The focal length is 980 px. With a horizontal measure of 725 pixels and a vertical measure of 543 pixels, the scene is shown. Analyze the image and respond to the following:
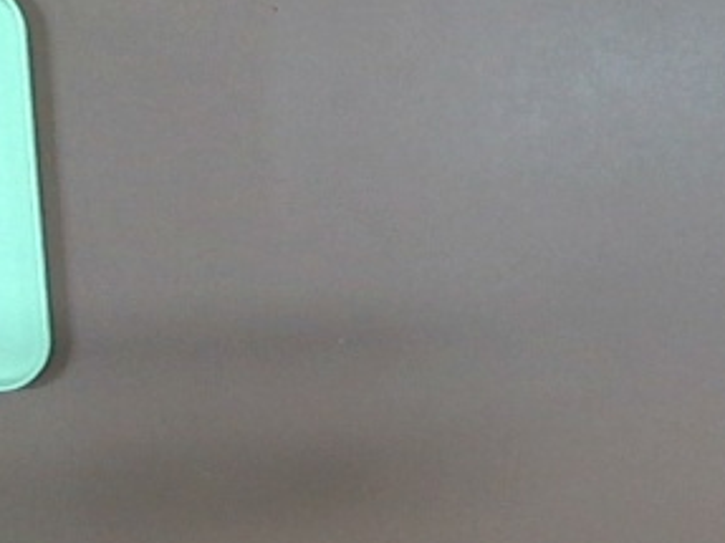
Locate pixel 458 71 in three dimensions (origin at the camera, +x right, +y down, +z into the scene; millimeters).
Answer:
(62, -126, 630)

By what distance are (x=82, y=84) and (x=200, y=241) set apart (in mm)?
124

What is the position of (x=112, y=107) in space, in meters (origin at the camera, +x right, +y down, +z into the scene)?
(-0.160, -0.105, 0.654)

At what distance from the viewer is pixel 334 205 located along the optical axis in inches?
25.43

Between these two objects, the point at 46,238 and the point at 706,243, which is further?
the point at 46,238

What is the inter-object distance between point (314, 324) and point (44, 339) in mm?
181

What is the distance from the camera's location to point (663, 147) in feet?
2.039

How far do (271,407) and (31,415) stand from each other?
164 millimetres

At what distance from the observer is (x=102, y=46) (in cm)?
65.1

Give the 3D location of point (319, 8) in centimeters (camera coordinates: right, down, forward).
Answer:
(-2.6, -16.5, 63.5)

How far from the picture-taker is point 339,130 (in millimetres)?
641

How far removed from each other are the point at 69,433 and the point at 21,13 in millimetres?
275

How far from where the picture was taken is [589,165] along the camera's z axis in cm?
62.7

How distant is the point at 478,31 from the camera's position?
0.626 m

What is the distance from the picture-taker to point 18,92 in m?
0.655

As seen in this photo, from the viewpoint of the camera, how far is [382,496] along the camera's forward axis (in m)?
0.661

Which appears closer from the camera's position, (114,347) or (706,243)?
(706,243)

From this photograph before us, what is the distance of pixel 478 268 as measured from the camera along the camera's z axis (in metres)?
0.640

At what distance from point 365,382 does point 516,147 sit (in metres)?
0.184

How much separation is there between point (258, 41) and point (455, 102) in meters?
0.131
